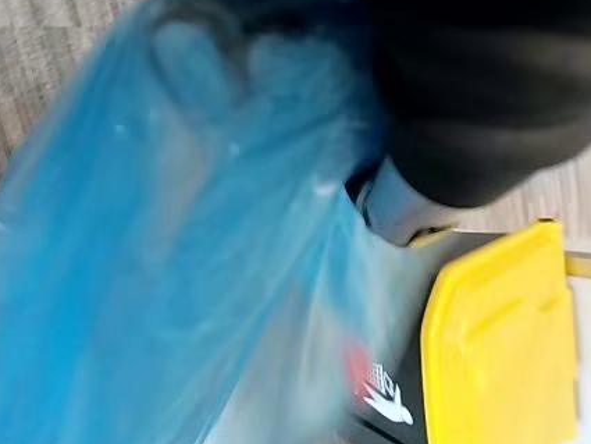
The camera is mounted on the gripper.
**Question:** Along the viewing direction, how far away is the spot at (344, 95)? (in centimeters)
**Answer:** 10 centimeters

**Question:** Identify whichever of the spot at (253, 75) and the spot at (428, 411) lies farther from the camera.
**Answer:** The spot at (428, 411)

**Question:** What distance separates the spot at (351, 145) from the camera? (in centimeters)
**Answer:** 10 centimeters

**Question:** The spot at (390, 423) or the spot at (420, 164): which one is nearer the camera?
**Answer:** The spot at (420, 164)

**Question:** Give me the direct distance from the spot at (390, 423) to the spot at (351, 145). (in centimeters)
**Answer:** 52 centimeters

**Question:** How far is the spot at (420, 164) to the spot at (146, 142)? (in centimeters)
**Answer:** 6 centimeters

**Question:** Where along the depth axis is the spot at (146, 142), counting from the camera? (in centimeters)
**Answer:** 10 centimeters

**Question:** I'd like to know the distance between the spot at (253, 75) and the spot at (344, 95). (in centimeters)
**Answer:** 2 centimeters

